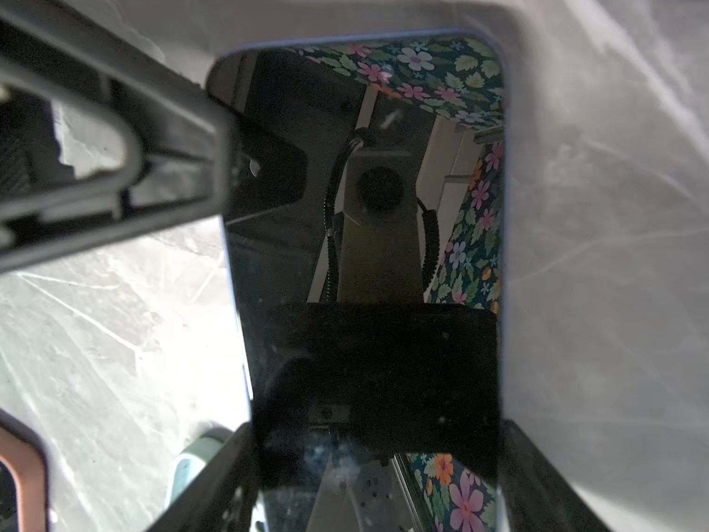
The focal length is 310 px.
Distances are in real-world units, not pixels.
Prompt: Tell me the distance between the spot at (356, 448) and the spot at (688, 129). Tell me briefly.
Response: The distance is about 11.1 centimetres.

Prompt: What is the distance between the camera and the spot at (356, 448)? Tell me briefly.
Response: Maybe 8.5 centimetres.

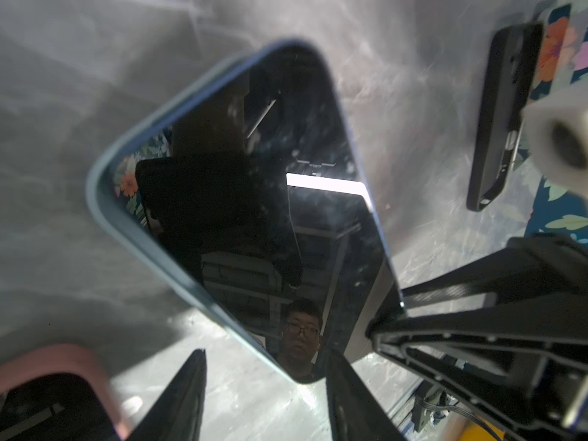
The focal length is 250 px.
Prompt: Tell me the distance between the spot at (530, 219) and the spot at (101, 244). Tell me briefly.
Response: The distance is about 70.5 centimetres.

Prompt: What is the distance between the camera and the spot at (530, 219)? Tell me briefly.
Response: Maybe 54.2 centimetres.

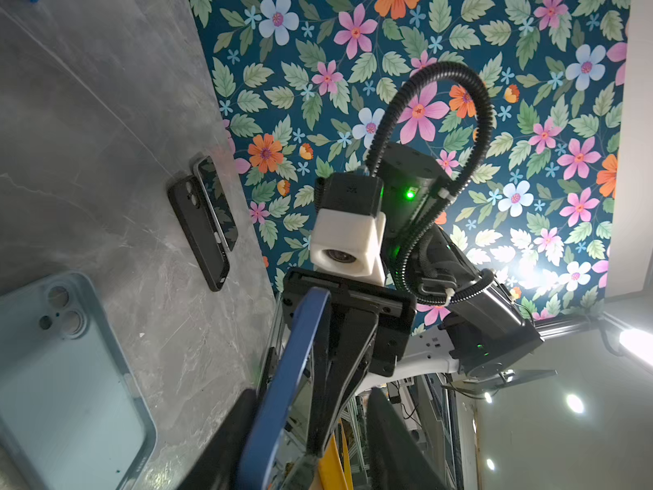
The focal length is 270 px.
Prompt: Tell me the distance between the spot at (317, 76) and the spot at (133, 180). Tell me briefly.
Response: The distance is about 50.9 centimetres.

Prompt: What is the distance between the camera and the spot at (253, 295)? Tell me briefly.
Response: Maybe 56.3 centimetres.

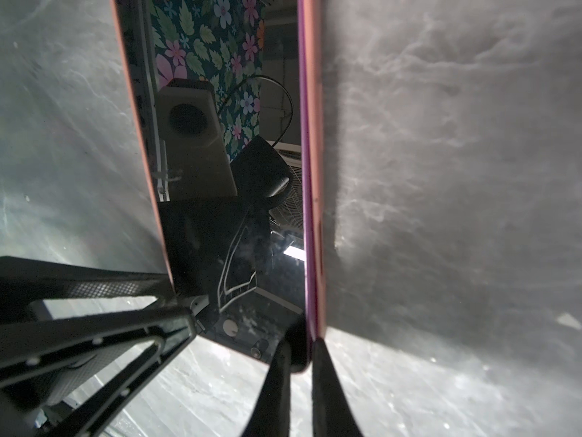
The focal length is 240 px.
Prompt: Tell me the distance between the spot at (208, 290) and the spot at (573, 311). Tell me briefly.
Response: The distance is about 13.0 centimetres.

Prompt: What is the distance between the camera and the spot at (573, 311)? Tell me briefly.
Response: Maybe 6.9 centimetres.

